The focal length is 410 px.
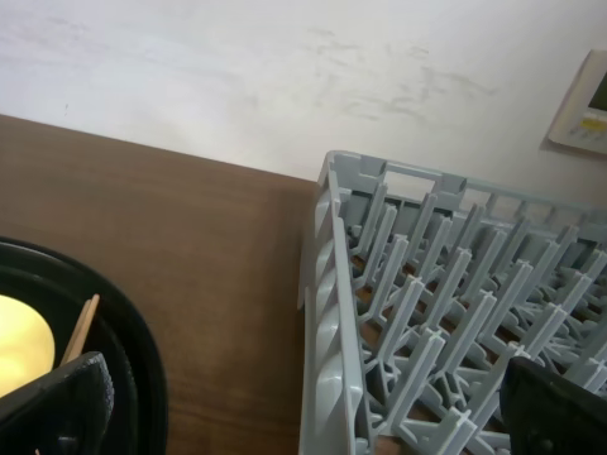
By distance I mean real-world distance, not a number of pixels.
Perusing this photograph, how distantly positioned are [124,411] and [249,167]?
1.389 ft

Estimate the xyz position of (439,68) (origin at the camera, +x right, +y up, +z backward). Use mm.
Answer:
(180, 210, -540)

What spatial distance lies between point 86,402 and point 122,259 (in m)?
0.319

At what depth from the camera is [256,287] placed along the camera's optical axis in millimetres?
385

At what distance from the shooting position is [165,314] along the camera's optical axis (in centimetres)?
33.3

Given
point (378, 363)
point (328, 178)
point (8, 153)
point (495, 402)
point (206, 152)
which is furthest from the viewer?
point (206, 152)

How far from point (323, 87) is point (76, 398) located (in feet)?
1.746

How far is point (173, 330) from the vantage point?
1.046 ft

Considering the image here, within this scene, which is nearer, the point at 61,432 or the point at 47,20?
the point at 61,432

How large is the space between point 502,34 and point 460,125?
0.400ft

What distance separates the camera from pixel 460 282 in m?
0.461

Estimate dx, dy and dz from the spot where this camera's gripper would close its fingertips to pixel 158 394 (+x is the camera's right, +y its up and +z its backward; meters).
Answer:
(-0.089, -0.068, -0.156)

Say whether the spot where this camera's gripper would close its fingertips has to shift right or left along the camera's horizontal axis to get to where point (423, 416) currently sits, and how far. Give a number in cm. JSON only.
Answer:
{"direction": "right", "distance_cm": 8.2}

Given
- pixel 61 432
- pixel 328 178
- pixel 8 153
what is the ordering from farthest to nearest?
1. pixel 8 153
2. pixel 328 178
3. pixel 61 432

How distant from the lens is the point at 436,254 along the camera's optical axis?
445 mm

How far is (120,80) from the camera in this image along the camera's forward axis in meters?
0.564

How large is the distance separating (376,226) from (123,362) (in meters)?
0.303

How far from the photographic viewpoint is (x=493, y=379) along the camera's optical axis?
26.1 centimetres

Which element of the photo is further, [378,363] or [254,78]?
[254,78]

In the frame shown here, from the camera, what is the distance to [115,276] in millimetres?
357

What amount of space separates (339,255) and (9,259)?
0.872 ft

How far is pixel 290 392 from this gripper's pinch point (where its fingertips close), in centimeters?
21.5

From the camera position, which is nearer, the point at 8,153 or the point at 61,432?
the point at 61,432

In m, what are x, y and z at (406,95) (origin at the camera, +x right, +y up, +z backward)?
(0.141, 0.181, -0.559)

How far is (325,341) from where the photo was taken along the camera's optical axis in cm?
23.1

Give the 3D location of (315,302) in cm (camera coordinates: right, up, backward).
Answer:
(0.8, -5.0, -27.6)

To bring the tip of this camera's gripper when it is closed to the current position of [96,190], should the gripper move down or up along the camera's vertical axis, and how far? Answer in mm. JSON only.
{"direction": "up", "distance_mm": 78}
